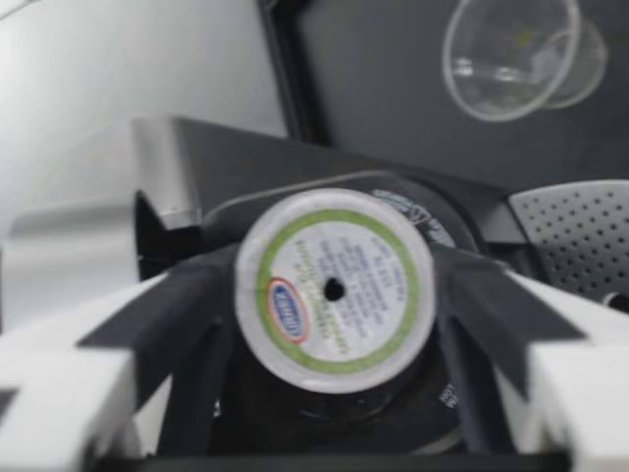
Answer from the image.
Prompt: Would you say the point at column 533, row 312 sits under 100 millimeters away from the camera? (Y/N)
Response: Y.

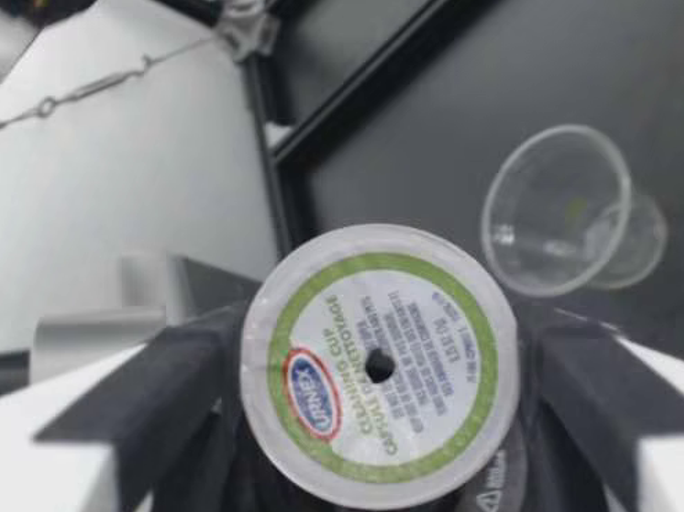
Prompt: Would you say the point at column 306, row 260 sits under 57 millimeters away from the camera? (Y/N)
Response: N.

